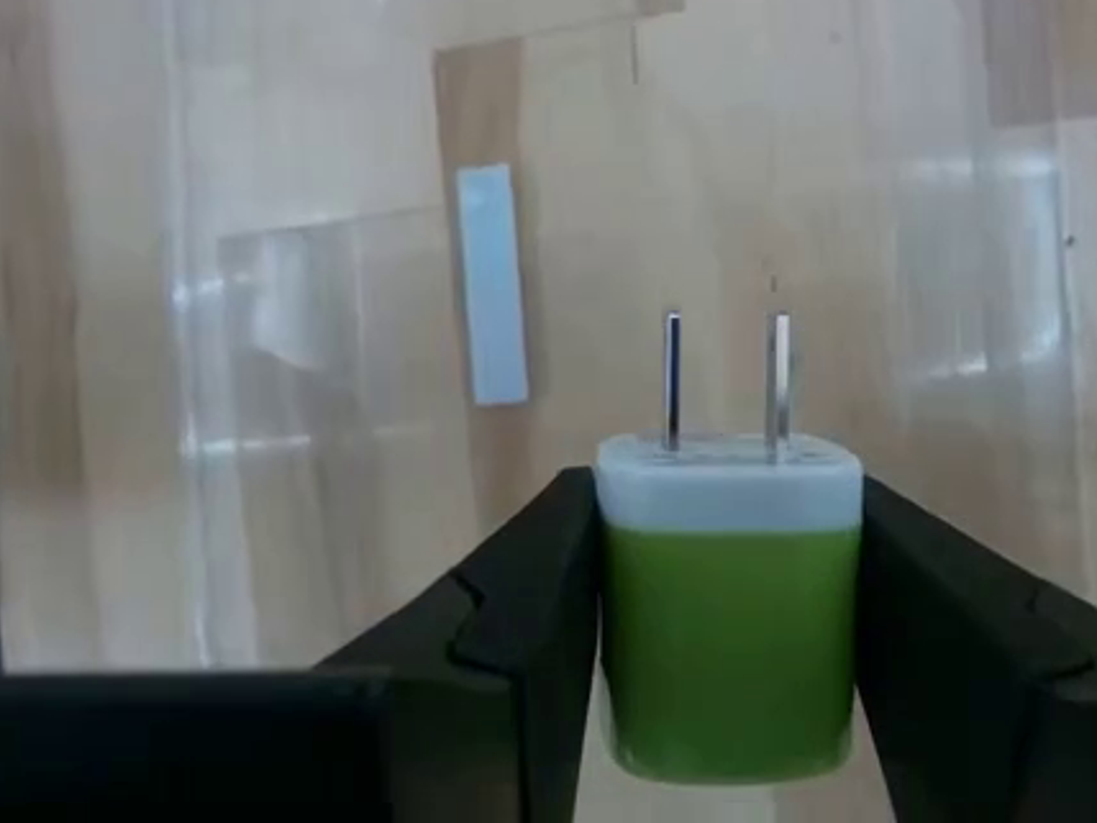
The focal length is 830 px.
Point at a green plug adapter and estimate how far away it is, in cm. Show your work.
Position in the image: (734, 619)
Edge pixels: (606, 548), (857, 548)
Apparent span = 857 - 606 = 251 px
True span: about 2.6 cm
Distance from the camera = focal length * true span / apparent span = 830 * 2.6 / 251 = 8.6 cm
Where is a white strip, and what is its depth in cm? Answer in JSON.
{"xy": [485, 280], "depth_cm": 13.8}
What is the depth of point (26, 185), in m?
0.15
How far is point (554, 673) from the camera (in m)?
0.07
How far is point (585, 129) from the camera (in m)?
0.14
